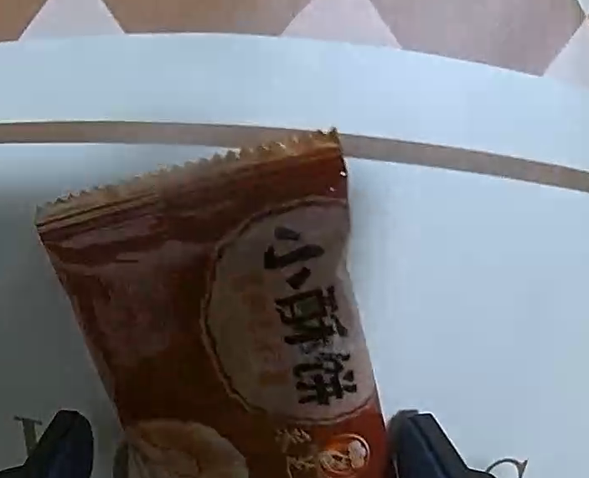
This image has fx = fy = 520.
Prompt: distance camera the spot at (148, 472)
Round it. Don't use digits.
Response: nine centimetres

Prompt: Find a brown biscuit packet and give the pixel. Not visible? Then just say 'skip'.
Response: (238, 336)

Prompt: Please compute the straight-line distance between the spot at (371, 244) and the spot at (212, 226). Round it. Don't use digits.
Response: three centimetres

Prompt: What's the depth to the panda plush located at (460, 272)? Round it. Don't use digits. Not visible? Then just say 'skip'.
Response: skip

